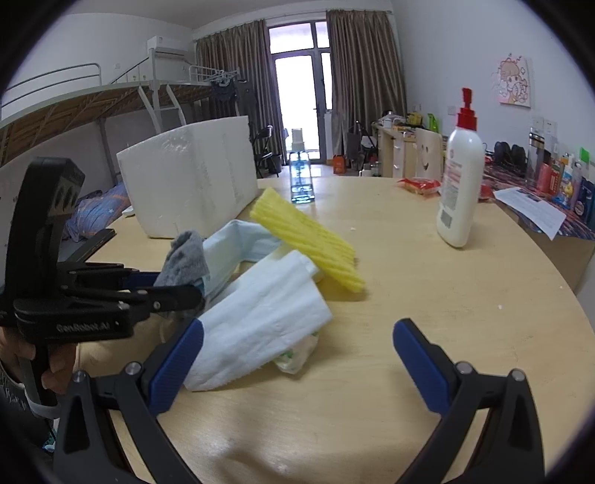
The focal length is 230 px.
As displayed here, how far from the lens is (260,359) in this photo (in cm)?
12.6

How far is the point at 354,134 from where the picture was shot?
2772 millimetres

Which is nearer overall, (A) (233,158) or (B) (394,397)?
(B) (394,397)

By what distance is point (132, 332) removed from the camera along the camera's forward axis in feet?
0.32

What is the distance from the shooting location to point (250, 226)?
0.748 feet

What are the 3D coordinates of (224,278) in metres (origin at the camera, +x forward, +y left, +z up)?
(0.202, 0.068, -0.023)

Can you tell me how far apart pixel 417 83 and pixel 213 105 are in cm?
317.9

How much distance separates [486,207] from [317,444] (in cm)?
47.7

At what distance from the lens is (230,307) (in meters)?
0.14

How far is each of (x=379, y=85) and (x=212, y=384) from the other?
3.72m

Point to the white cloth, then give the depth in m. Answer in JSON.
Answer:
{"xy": [260, 328], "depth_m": 0.129}

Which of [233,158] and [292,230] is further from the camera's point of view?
[233,158]

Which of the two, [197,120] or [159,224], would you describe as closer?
[159,224]

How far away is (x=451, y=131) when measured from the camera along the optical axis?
1.43 m

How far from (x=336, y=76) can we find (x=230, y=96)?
158.5 cm

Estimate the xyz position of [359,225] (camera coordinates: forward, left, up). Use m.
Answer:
(0.303, -0.085, 0.039)

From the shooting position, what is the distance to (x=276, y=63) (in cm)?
272.8

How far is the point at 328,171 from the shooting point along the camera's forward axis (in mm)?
3137
